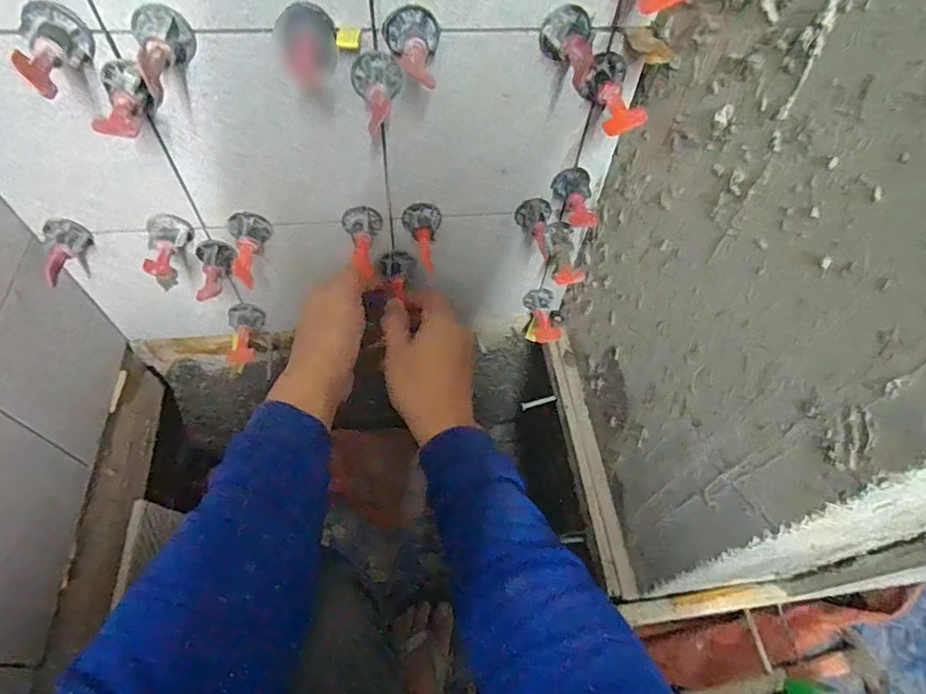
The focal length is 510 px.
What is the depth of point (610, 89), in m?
0.322
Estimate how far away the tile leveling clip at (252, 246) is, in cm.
40.8
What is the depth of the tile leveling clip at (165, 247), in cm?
40.0
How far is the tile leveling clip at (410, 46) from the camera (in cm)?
29.9
